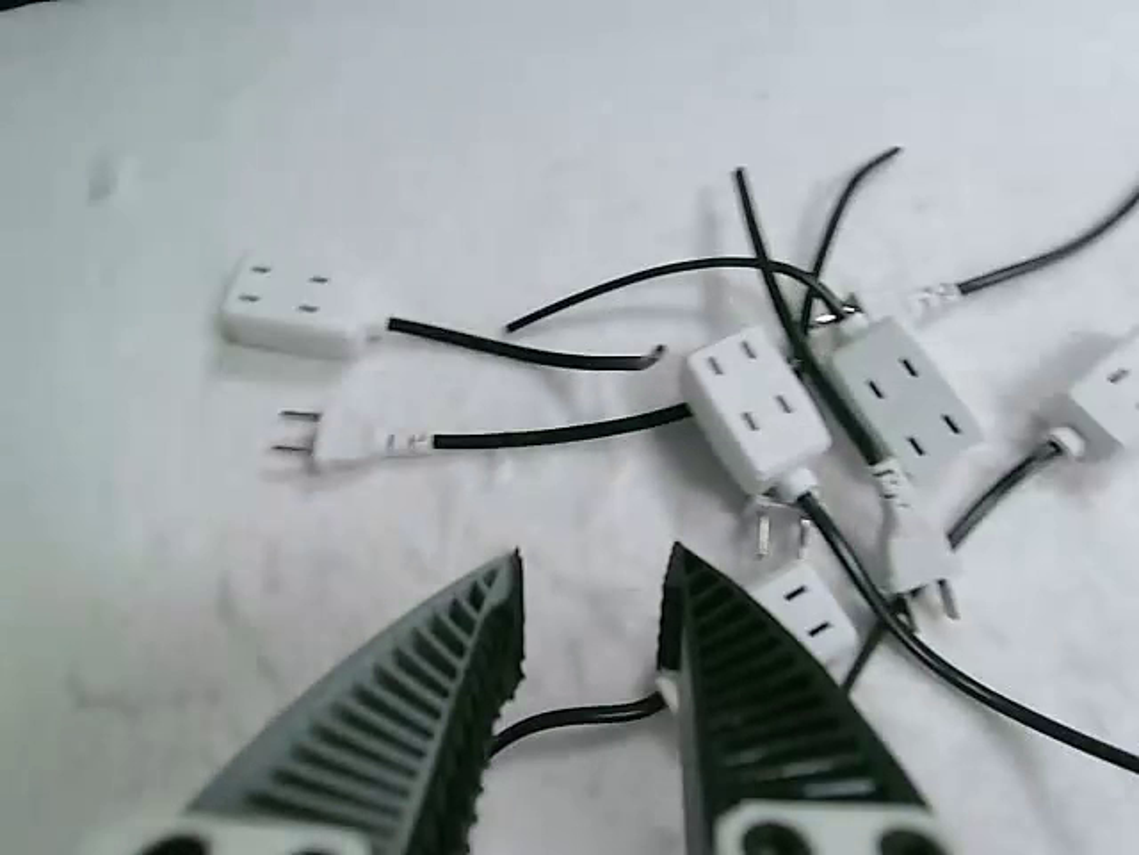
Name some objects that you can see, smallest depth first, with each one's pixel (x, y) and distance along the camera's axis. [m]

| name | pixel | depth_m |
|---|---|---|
| white electrical plug | [796, 595] | 0.237 |
| white electrical plug | [919, 554] | 0.238 |
| black cable | [652, 704] | 0.240 |
| black cable | [865, 442] | 0.248 |
| white electrical plug | [759, 419] | 0.248 |
| white electrical plug | [1098, 417] | 0.248 |
| white electrical plug | [896, 387] | 0.251 |
| black cable | [1038, 460] | 0.256 |
| white electrical plug | [340, 437] | 0.275 |
| black cable | [810, 282] | 0.275 |
| black cable | [597, 430] | 0.277 |
| white electrical plug | [917, 307] | 0.281 |
| white electrical plug | [283, 305] | 0.283 |
| black cable | [976, 284] | 0.287 |
| black cable | [397, 325] | 0.293 |
| black cable | [837, 214] | 0.298 |

